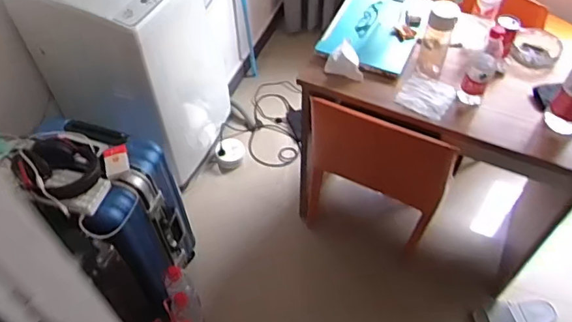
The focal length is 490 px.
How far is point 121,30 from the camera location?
1.440 meters

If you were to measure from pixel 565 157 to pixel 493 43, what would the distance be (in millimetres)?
338

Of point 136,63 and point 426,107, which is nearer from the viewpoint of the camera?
point 426,107

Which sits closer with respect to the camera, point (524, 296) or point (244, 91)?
point (524, 296)

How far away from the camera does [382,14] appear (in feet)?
5.068

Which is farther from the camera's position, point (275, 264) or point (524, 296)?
point (275, 264)

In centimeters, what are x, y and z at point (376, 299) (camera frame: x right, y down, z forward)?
(36.7, 56.3, 202.4)

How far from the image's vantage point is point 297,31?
2698mm

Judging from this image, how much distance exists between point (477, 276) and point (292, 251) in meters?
0.804

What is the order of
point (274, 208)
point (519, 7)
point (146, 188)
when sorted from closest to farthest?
1. point (146, 188)
2. point (519, 7)
3. point (274, 208)

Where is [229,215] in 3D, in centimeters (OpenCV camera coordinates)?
(-26.8, 25.7, 232.3)

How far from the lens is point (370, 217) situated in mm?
1786

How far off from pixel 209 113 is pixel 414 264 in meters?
1.136

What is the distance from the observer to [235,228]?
7.670ft

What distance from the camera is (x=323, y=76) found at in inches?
55.32

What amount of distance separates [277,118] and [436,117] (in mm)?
1173

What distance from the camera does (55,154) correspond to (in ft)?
4.193

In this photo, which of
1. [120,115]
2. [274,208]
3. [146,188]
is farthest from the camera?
[274,208]

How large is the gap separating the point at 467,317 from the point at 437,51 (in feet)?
3.057

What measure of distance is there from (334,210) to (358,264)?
0.297 metres

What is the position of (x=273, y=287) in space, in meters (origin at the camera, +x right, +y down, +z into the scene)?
(-0.060, 0.603, 2.351)

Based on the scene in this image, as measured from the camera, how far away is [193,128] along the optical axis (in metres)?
2.295

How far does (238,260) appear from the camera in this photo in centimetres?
236.2
